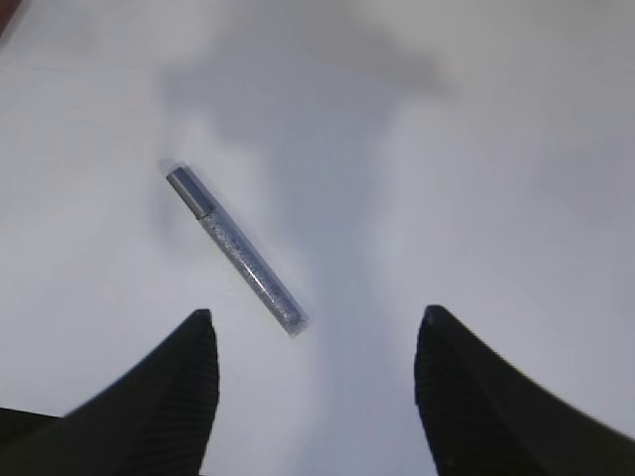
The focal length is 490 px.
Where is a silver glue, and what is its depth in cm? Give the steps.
Position in the image: (239, 253)
Edge pixels: (175, 170), (302, 330)
Size in the image = sqrt((302 - 175)**2 + (330 - 170)**2) = 204 px
Physical size ~ 13.0 cm
Distance from the camera = focal length * physical size / size in the image = 490 * 13.0 / 204 = 31.2 cm
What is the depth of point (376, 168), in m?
0.317
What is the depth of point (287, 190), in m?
0.312
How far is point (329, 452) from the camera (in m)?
0.339
